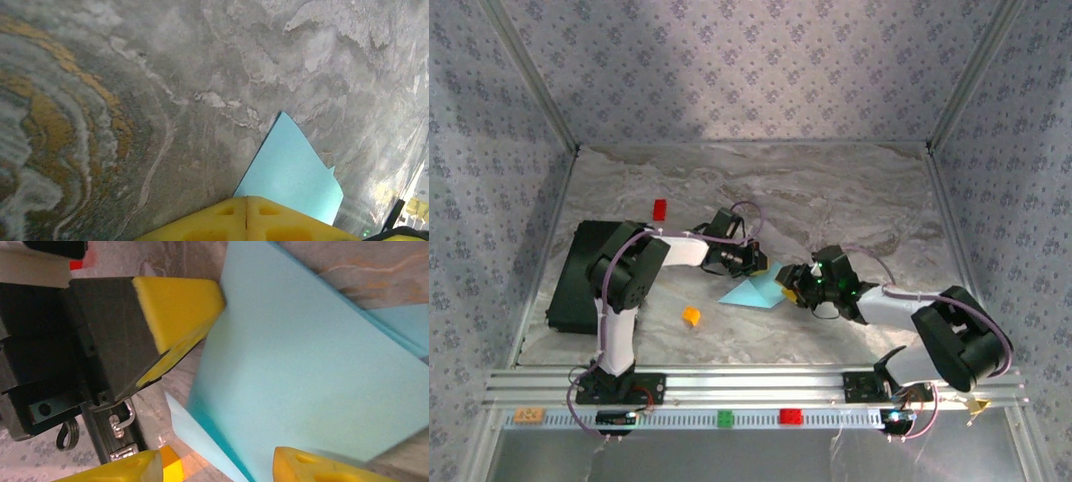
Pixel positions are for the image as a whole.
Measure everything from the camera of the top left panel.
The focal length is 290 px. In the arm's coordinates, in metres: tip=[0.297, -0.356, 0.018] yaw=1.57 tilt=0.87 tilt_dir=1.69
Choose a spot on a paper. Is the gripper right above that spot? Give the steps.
Paper: at (295, 173)
Where the gripper would land: (236, 208)
Offset right in the image: about 0.038 m
Offset up in the image: about -0.006 m, ignoring height (the point only appears above the landing spot because of the viewpoint)
Image right, in the arm's axes = (cos(yaw), sin(yaw)) = (cos(1.57), sin(1.57)) = (0.001, 1.000)
Image up, in the arm's axes = (-sin(yaw), cos(yaw)) = (-1.000, 0.001)
Move = offset right * image right + offset up * image up = 0.038 * (0.001, 1.000) + (-0.006) * (-1.000, 0.001) = (0.006, 0.038) m
New position = tip + move = (0.297, -0.356) + (0.006, 0.038) = (0.303, -0.318) m
Distance to move = sqrt(0.006^2 + 0.038^2) = 0.038 m
Lined up (within 0.02 m)? 0.038 >= 0.02, so no
